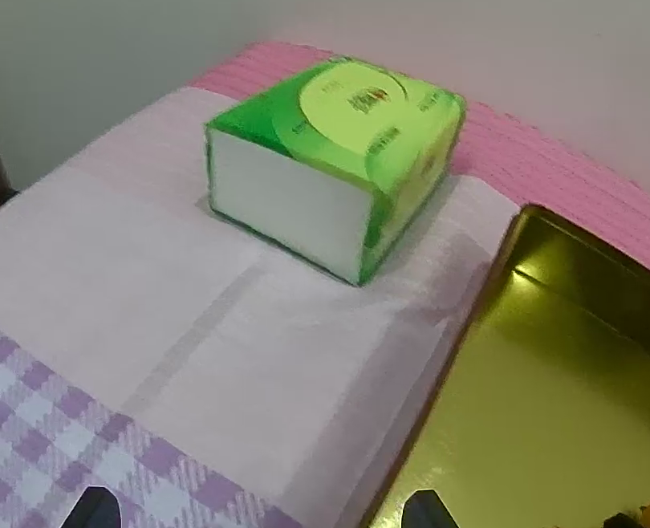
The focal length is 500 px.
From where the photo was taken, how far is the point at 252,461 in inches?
7.25

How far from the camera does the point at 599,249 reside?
25.1 cm

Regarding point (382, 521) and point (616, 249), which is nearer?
point (382, 521)

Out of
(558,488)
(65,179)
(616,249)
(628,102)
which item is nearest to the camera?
(558,488)

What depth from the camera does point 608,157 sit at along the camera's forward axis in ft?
1.36

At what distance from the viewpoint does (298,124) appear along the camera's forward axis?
24.6 centimetres

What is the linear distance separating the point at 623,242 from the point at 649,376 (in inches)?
5.19

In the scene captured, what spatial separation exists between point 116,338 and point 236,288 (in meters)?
0.07

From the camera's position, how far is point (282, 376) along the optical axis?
21.6cm

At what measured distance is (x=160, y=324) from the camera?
229mm

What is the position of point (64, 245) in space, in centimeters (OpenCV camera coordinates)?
(-14.9, -1.6, 26.0)

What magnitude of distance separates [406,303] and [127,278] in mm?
147

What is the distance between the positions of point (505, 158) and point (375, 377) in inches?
9.82

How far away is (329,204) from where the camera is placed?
0.794 ft

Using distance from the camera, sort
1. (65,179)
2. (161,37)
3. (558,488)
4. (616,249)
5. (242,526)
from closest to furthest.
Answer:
(242,526) < (558,488) < (616,249) < (65,179) < (161,37)

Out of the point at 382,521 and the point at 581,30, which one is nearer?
the point at 382,521

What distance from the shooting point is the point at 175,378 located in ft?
0.69

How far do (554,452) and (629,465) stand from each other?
0.05 m

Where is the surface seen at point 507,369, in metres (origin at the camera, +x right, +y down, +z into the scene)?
(0.095, 0.050, 0.239)

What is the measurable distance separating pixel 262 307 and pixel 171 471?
0.311 ft

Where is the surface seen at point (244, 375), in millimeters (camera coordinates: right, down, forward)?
(-36, 49, 214)

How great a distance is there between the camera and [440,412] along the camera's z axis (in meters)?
0.22

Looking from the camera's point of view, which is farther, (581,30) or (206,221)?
(581,30)
